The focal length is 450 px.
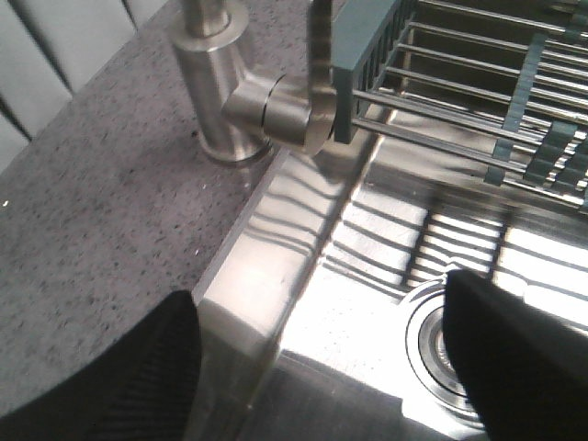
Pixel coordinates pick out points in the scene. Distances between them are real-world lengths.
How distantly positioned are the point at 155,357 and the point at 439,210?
44.8 centimetres

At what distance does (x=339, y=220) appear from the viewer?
0.491 metres

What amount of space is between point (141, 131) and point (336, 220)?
23.1 centimetres

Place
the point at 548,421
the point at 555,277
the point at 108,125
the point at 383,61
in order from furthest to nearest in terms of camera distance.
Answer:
the point at 555,277 > the point at 383,61 > the point at 108,125 > the point at 548,421

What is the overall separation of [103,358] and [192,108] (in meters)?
0.288

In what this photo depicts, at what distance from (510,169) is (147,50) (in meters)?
0.308

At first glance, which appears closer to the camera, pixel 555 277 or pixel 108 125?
pixel 108 125

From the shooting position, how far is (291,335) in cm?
44.7

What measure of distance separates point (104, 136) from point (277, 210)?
0.480ft

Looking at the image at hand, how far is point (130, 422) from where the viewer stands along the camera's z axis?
0.249ft

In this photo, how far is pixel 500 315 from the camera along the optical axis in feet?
0.276

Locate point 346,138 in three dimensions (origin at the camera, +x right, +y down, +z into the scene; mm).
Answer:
(52, -51, 365)

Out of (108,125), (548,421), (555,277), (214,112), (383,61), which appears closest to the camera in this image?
(548,421)

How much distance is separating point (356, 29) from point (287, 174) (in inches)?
5.49

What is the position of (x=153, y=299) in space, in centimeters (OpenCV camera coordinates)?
(-7.7, 5.9, 27.1)

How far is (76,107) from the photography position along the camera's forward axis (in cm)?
35.9

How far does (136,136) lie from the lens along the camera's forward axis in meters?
0.341

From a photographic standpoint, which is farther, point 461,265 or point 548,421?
point 461,265

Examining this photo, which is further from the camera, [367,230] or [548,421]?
[367,230]

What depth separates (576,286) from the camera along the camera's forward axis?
0.443m

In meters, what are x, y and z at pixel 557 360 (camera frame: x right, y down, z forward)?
(0.041, 0.024, 0.068)

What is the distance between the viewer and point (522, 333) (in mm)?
78

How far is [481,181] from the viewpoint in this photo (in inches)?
18.09
